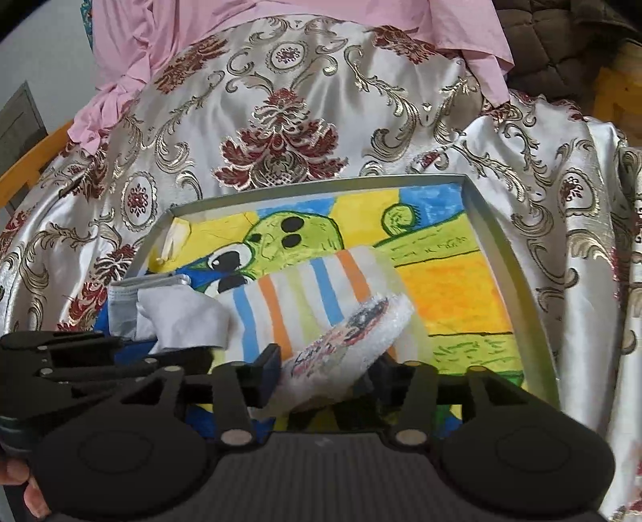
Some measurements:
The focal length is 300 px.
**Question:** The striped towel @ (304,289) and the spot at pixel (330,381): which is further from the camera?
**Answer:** striped towel @ (304,289)

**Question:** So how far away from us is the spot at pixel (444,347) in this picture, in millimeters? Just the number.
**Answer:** 187

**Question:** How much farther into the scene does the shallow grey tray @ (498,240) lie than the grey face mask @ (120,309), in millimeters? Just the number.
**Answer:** 33

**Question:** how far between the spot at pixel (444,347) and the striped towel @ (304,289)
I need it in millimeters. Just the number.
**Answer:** 109

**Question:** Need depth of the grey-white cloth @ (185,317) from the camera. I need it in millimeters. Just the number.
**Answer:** 179

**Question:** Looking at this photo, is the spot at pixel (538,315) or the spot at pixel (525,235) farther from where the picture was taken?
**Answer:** spot at pixel (525,235)

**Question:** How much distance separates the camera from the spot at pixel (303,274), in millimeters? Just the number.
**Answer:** 233

